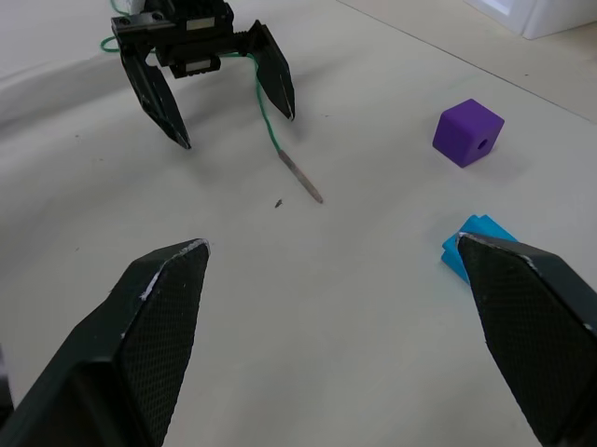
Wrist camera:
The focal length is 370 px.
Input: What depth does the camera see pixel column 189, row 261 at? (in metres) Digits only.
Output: 0.088
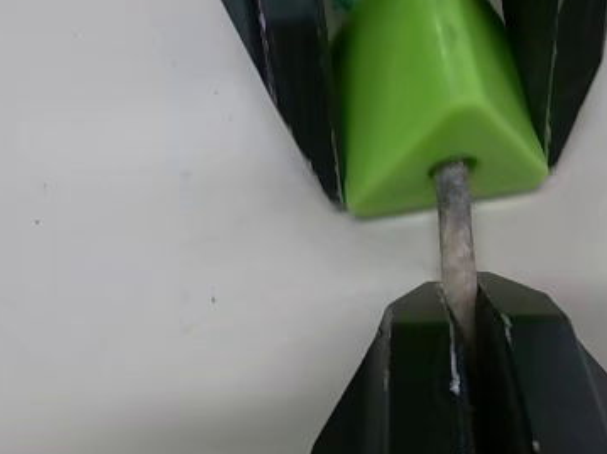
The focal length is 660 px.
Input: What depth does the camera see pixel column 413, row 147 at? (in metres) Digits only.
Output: 0.088
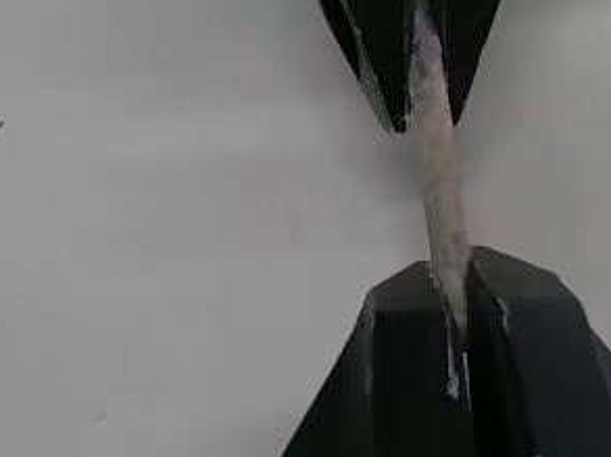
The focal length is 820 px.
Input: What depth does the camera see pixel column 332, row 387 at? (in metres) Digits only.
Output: 0.074
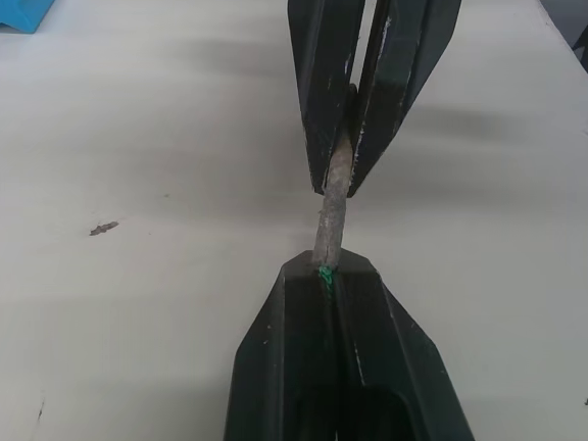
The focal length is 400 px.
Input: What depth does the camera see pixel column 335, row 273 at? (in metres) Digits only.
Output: 0.079
